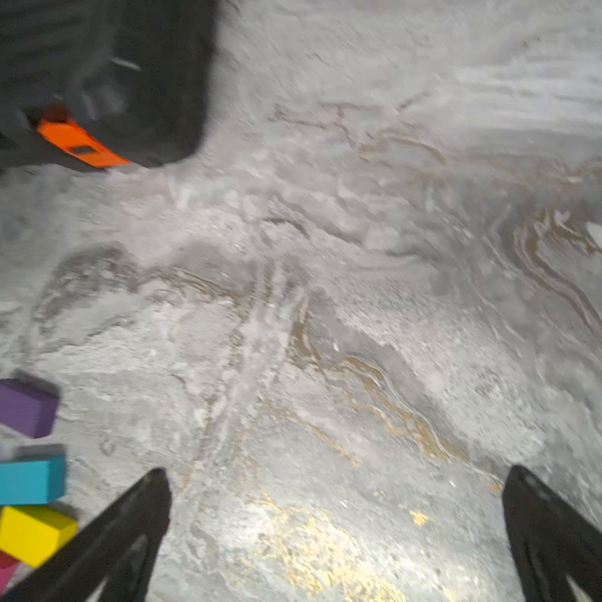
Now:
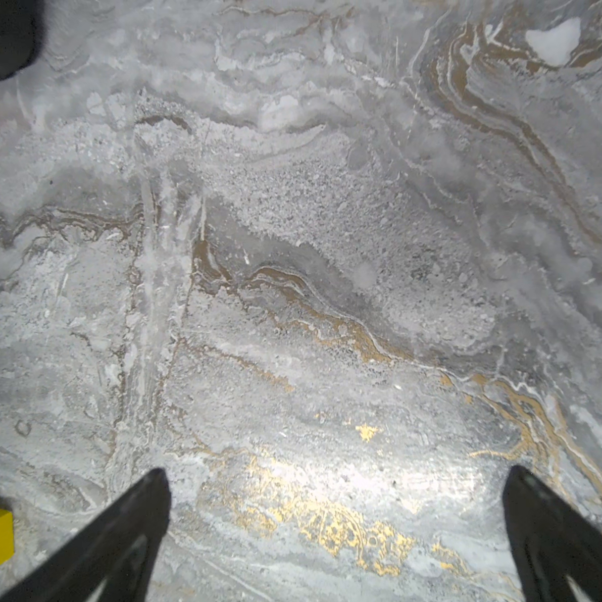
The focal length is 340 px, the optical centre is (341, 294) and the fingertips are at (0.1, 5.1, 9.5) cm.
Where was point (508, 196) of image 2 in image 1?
[563, 344]
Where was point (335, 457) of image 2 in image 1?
[387, 535]
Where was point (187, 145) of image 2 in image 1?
[302, 246]
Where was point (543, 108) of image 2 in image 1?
[596, 282]
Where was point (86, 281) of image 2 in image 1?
[193, 334]
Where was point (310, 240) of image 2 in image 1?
[392, 343]
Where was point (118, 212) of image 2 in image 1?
[234, 285]
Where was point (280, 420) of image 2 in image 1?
[342, 491]
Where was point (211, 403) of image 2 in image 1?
[283, 462]
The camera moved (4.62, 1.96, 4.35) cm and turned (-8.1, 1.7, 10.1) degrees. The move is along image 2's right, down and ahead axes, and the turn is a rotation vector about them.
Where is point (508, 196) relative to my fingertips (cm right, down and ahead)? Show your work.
Same point in image 1: (563, 344)
Lens distortion: small, but non-square pixels can throw off triangulation
Depth by eye ≈ 16.2 cm
Right of the camera ≈ 8.0 cm
Down from the camera ≈ -4.4 cm
From the fingertips = (right, down, depth) - fingertips = (8.0, -4.4, 16.2) - (0.1, 5.1, 9.5) = (7.9, -9.5, 6.7) cm
Would the fingertips close on that exact spot? no
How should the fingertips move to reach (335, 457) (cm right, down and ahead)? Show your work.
Same point in image 1: (387, 535)
Lens distortion: small
Without the rotation = (387, 535) rotated by (8.1, -1.7, -10.1) degrees = (407, 459)
Parallax in x = 407 - 335 = 72 px
Pixels from centre = 407 - 341 = 66 px
Depth = (focal length · move right - pixels from centre · move ahead) / parallax = (340 · 4.62 - 66 · 4.35) / 72 = (1570.8 - 287.1) / 72 = 1283.7 / 72 = 17.8 cm
Right of the camera ≈ -0.3 cm
Down from the camera ≈ 8.0 cm
From the fingertips = (right, down, depth) - fingertips = (-0.3, 8.0, 17.8) - (0.1, 5.1, 9.5) = (-0.4, 2.9, 8.3) cm
Would the fingertips close on that exact spot? no
